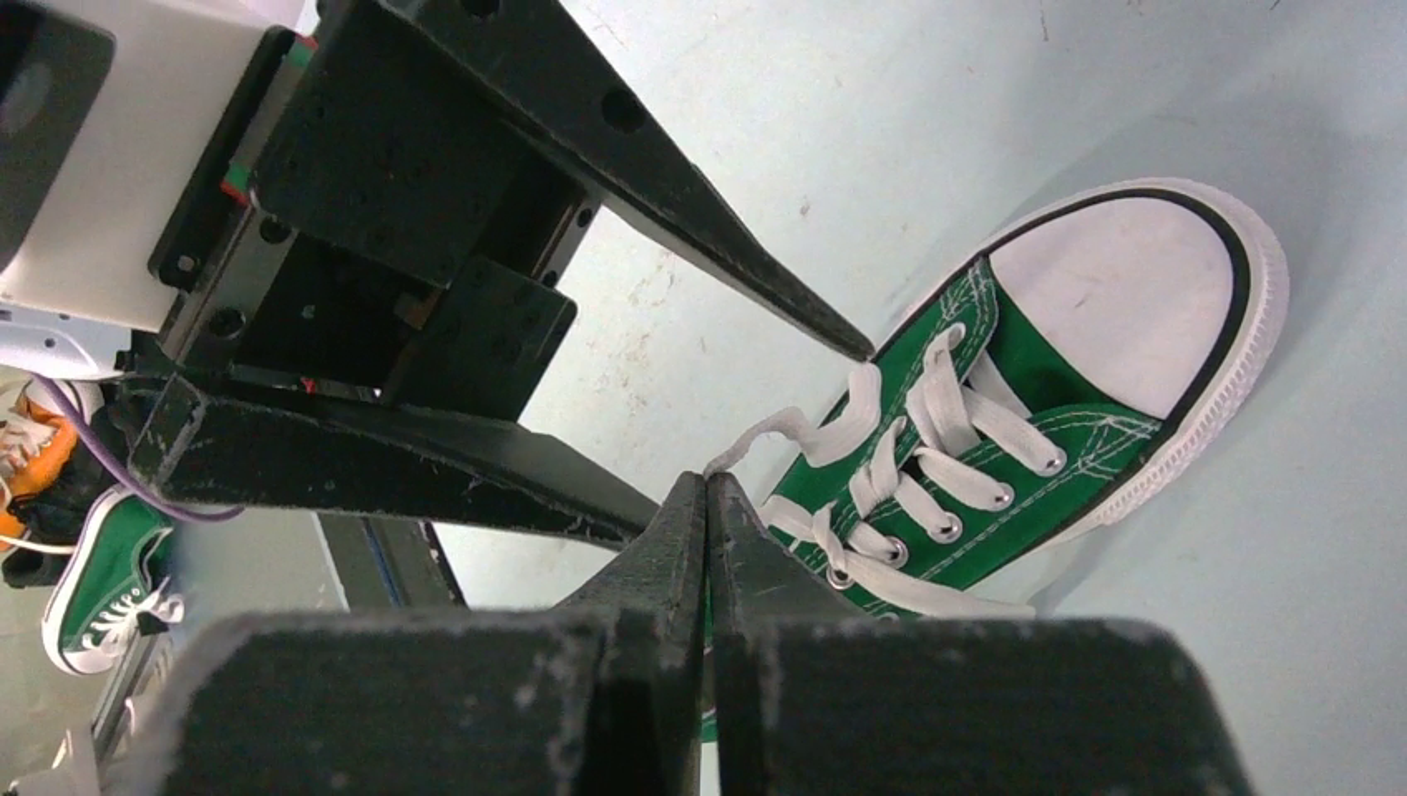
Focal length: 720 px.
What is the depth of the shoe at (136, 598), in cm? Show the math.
Real span ≈ 12.5 cm
Endpoints: (69, 568), (179, 618)
Apparent span = √((179 - 69)² + (618 - 568)²) = 121 px
Depth = focal length × real span / apparent span = 720 × 12.5 / 121 = 74.4 cm
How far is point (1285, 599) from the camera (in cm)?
20.3
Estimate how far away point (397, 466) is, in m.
0.14
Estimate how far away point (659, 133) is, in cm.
14.2
